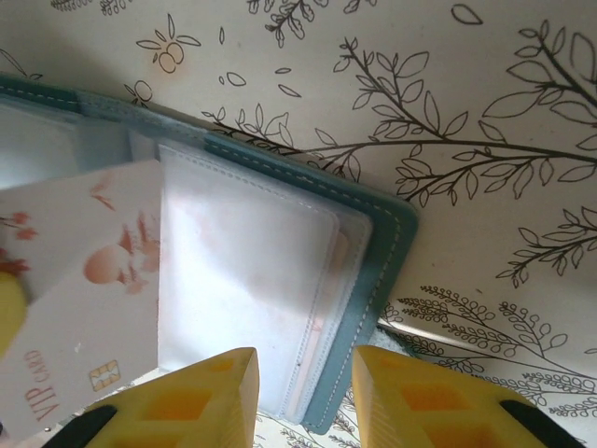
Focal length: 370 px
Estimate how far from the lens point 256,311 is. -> Approximately 11.3 cm.
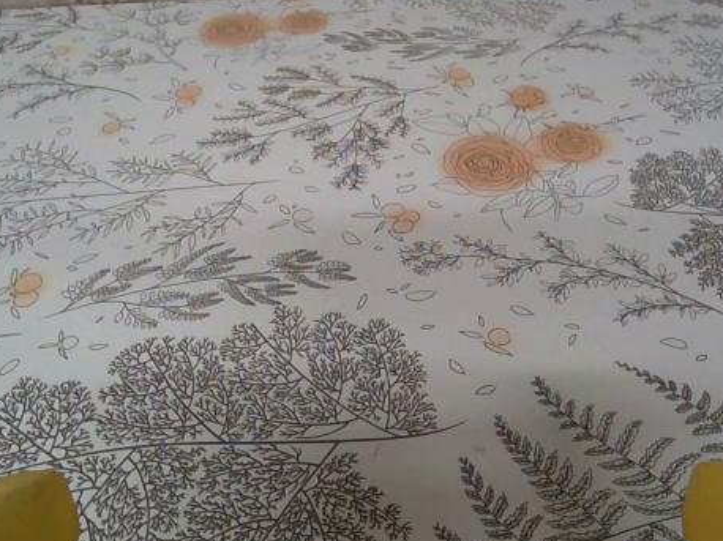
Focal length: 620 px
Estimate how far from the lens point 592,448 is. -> Approximately 18.3 cm.
